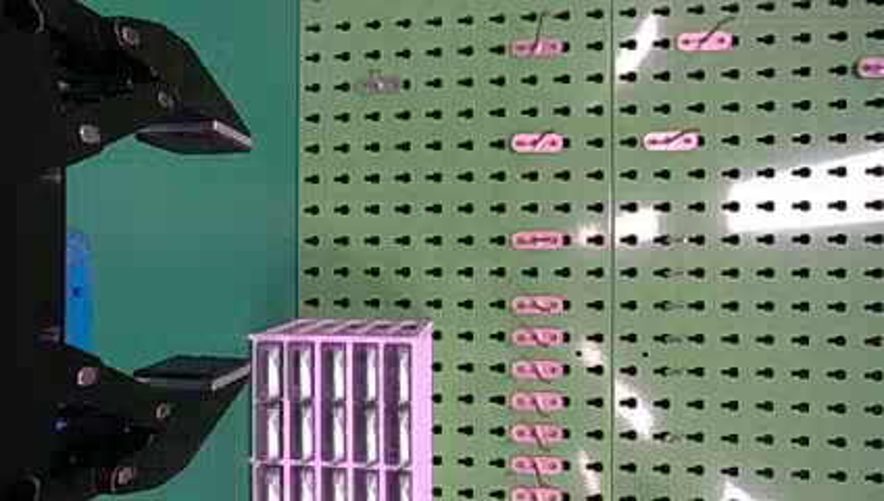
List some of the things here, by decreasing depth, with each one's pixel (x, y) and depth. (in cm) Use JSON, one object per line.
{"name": "pink pegboard hook", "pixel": [522, 305], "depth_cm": 70.0}
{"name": "pink pegboard hook", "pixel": [522, 241], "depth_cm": 69.9}
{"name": "pink pegboard hook", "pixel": [522, 401], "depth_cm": 69.6}
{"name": "pink pegboard hook", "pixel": [522, 464], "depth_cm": 69.6}
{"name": "pink pegboard hook", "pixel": [524, 49], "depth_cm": 69.4}
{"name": "pink pegboard hook", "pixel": [524, 337], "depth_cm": 69.3}
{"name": "pink pegboard hook", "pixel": [524, 370], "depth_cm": 69.3}
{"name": "pink pegboard hook", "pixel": [547, 435], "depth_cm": 68.9}
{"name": "pink pegboard hook", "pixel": [541, 142], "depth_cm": 68.6}
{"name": "pink pegboard hook", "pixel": [680, 138], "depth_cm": 66.8}
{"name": "pink pegboard hook", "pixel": [689, 40], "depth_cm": 66.8}
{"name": "pink drawer cabinet", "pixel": [342, 408], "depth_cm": 56.1}
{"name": "blue plastic object", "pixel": [80, 297], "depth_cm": 22.2}

